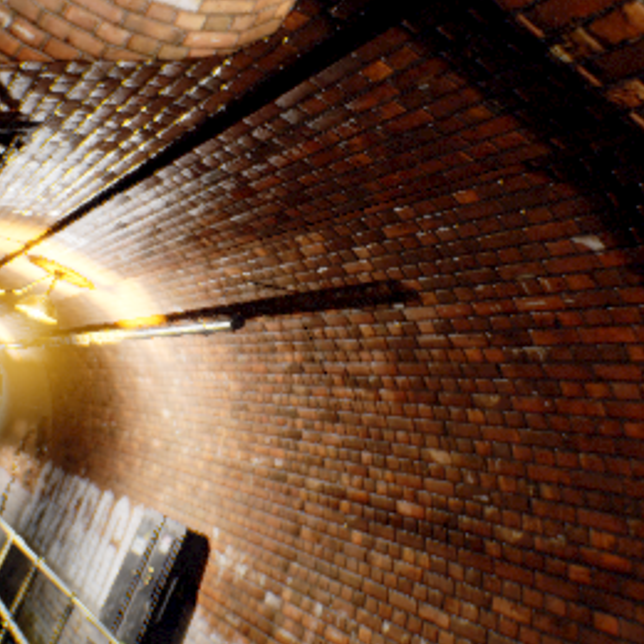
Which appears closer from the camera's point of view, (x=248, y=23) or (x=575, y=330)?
(x=248, y=23)

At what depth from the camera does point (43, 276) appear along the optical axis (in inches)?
355

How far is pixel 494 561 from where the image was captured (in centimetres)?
463

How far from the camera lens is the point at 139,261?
675cm

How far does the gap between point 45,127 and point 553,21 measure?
10.3ft

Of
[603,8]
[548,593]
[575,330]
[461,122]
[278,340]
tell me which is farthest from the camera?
[278,340]

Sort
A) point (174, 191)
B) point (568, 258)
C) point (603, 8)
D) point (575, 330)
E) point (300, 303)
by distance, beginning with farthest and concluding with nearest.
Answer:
point (300, 303) > point (174, 191) > point (575, 330) > point (568, 258) > point (603, 8)

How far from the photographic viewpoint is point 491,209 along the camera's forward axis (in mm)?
3607

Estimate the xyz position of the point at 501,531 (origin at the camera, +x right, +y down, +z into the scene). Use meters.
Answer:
(1.01, 1.14, 4.59)

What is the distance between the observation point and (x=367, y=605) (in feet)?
18.2

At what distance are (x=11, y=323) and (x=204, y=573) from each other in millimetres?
8629

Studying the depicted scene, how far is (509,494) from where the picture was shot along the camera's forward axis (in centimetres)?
452

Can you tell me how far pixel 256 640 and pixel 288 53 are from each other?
195 inches

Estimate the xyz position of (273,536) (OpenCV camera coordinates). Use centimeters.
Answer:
(-39, 173, 686)

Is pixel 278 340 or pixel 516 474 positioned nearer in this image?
pixel 516 474

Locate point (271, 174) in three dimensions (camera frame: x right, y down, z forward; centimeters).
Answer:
(-26, -78, 405)

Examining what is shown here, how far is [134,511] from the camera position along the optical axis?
9.77m

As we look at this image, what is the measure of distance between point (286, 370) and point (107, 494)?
5.36 m

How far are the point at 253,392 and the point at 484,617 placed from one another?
10.2ft

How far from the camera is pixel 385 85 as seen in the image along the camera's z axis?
2.89 m

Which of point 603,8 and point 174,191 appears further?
point 174,191

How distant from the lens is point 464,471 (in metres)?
4.83

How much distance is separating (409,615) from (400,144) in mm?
3181
